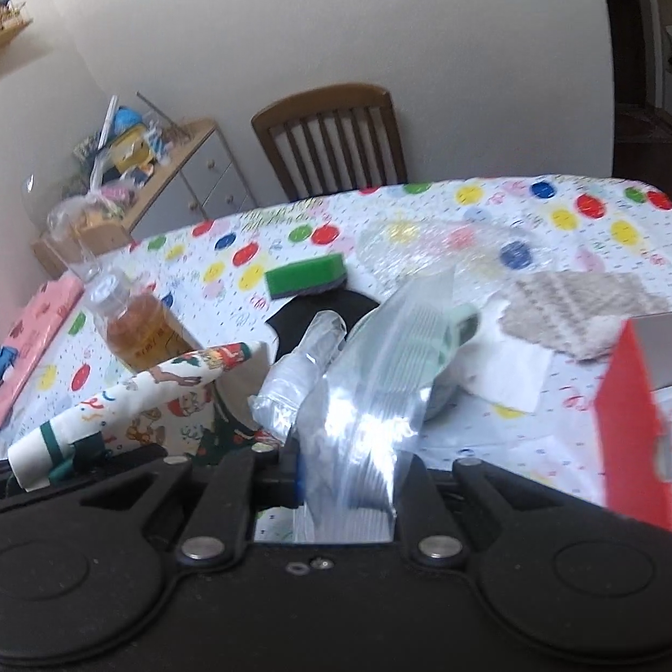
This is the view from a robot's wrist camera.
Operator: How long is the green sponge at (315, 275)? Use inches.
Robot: 3 in
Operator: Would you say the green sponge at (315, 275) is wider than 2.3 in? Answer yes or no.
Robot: No
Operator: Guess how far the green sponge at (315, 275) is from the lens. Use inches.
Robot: 15 in
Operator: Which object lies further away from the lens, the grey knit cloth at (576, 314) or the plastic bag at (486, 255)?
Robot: The plastic bag
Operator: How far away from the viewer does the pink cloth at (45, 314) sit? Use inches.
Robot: 27 in
